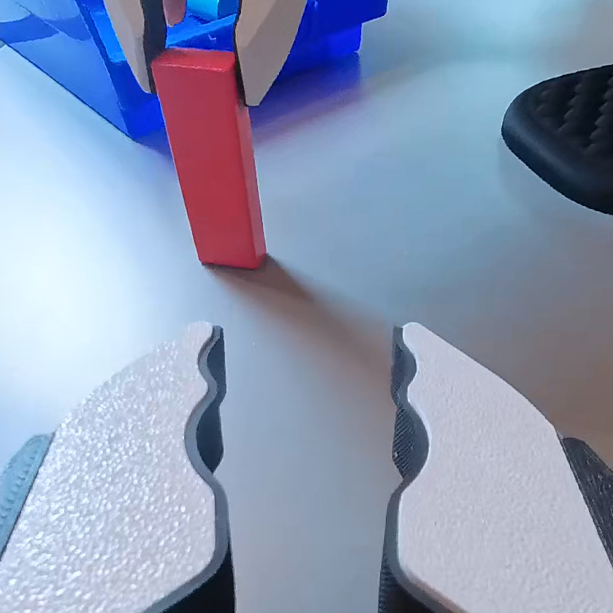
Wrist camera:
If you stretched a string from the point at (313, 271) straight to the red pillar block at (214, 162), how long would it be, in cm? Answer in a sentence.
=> The point at (313, 271) and the red pillar block at (214, 162) are 6.6 centimeters apart.
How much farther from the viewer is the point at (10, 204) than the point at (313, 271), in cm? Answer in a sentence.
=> Subtracting the depth of the point at (313, 271) from that of the point at (10, 204) gives 5.7 centimeters.
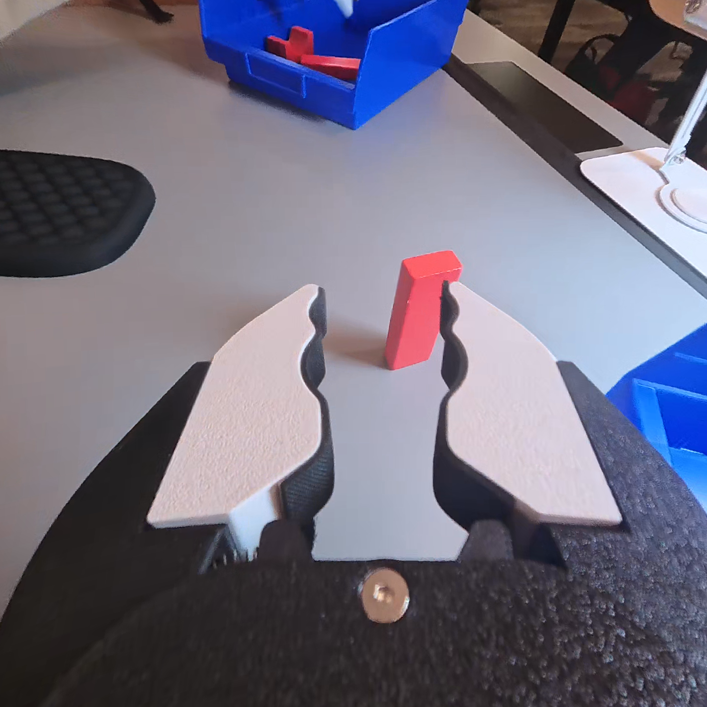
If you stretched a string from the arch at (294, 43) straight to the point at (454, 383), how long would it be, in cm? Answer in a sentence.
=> The arch at (294, 43) and the point at (454, 383) are 59.8 centimeters apart.
